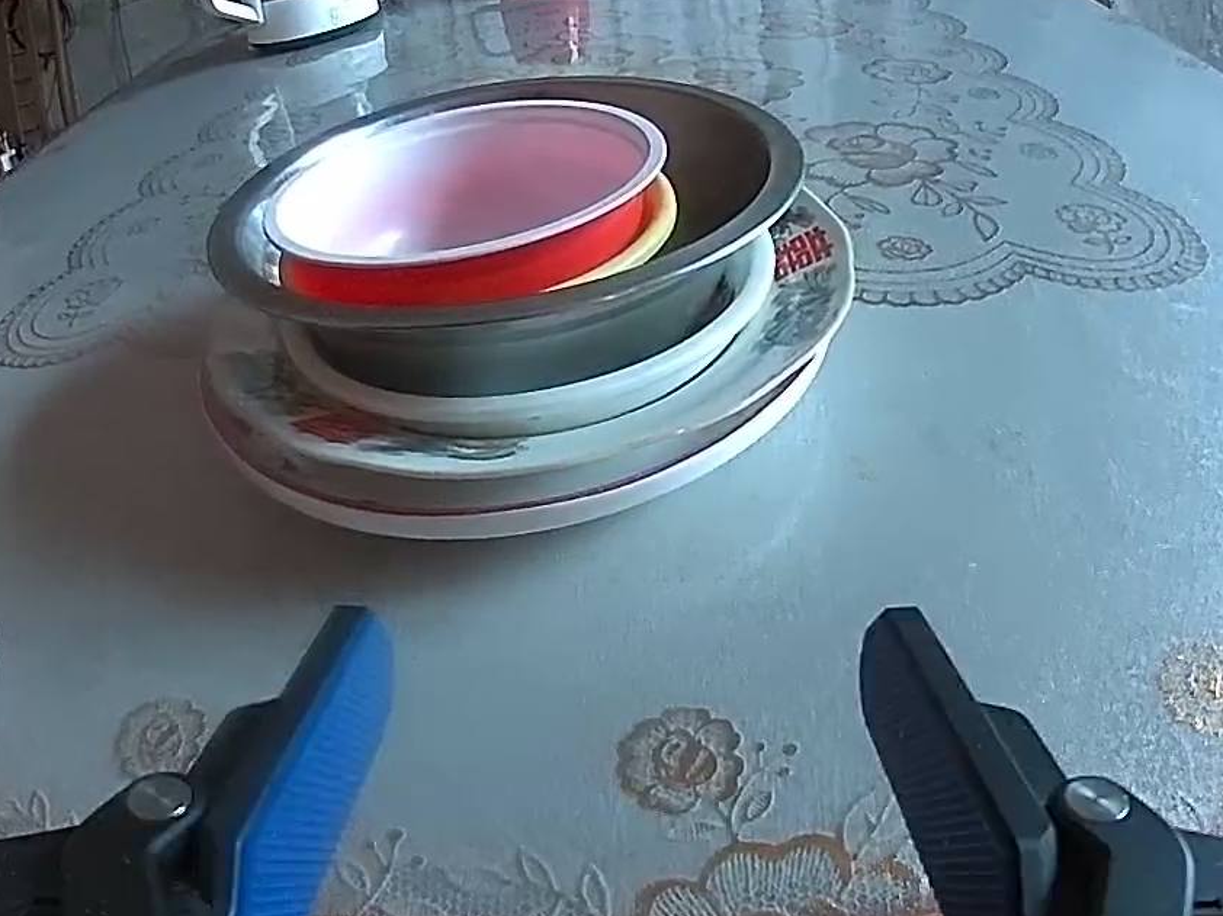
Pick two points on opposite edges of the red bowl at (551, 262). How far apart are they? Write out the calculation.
Physical size ≈ 8.7 cm
Edges: (297, 292), (639, 234)
Size in the image = √((639 - 297)² + (292 - 234)²) = 347 px
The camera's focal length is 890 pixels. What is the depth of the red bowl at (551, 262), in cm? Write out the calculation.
Depth = focal length · physical size / size in the image = 890 · 8.7 / 347 = 22.3 cm
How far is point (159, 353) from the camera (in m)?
0.33
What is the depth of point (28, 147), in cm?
204.5
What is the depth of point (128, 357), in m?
0.33
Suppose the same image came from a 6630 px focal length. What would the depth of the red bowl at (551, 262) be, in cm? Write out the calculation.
Depth = focal length · physical size / size in the image = 6630 · 8.7 / 347 = 166.2 cm
